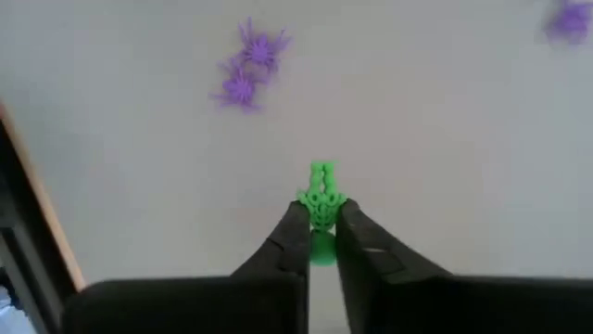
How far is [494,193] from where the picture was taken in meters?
0.202

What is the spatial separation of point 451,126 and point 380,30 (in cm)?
7.6

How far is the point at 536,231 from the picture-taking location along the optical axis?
0.209 meters

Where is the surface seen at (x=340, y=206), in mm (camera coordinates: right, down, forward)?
(15, 13, 98)

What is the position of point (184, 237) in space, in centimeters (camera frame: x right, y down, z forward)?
(-6.8, 4.4, 18.7)

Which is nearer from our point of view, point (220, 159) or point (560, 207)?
point (220, 159)

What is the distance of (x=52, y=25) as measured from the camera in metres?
0.165

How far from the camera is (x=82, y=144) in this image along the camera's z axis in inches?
6.86

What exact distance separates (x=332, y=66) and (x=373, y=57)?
0.027 meters

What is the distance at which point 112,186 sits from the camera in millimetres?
179

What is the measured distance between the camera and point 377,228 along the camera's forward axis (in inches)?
3.15

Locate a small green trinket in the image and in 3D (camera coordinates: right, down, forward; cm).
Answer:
[321, 199], at (0.9, 1.1, 10.1)

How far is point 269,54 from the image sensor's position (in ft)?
0.581

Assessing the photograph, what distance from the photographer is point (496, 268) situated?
0.687 feet

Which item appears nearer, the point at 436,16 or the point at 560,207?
the point at 436,16

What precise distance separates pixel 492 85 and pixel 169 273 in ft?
0.783

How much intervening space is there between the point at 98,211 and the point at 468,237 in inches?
9.42

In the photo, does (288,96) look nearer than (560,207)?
Yes
